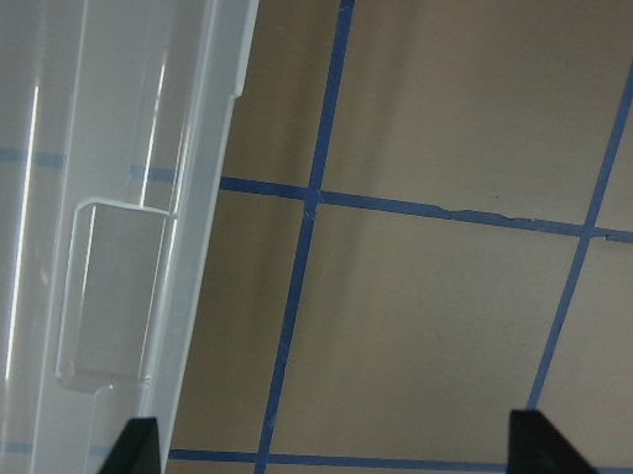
Report the point-to-point distance between the point at <493, 45> and the point at <288, 6>. Give it in millimeters. Return JSON.
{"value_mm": 157}

Need to know the nearer one: the point at <131, 130> or the point at <262, 428>. Return JSON.
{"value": "point at <131, 130>"}

Of the point at <288, 6> and the point at <498, 257>, which is a longer way from the camera? Return JSON.
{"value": "point at <498, 257>"}

Given the point at <404, 389> and the point at <493, 45>, return the one closer to the camera. Return JSON.
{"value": "point at <493, 45>"}

I want to know how far the point at <623, 420> is from the camera. Give it in millimeters. Return JSON.
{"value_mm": 573}

